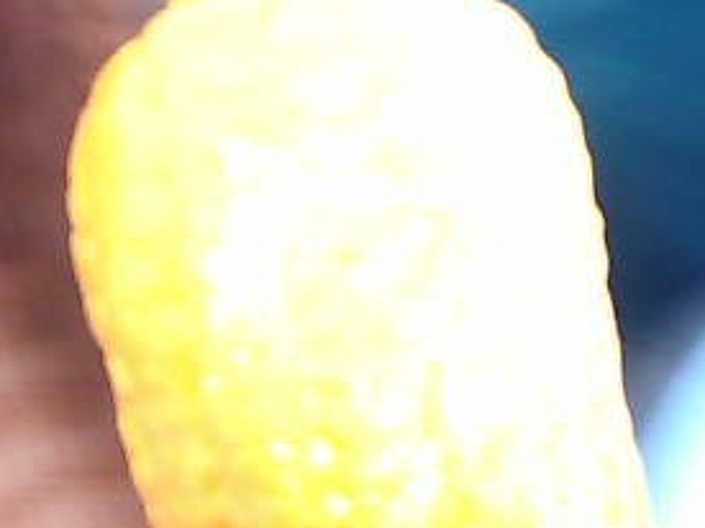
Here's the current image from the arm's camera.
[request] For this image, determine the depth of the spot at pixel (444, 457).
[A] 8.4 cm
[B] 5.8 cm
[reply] [A]
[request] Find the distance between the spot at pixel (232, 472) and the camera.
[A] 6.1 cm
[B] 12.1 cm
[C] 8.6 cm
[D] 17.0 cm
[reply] [C]
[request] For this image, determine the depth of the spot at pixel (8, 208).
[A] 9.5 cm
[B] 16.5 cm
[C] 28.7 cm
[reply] [C]
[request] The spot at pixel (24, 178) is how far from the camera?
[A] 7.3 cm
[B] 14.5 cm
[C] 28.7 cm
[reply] [C]
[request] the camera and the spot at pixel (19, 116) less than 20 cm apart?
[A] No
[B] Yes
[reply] [A]
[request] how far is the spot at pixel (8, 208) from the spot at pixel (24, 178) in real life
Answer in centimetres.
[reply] 0.8 cm.
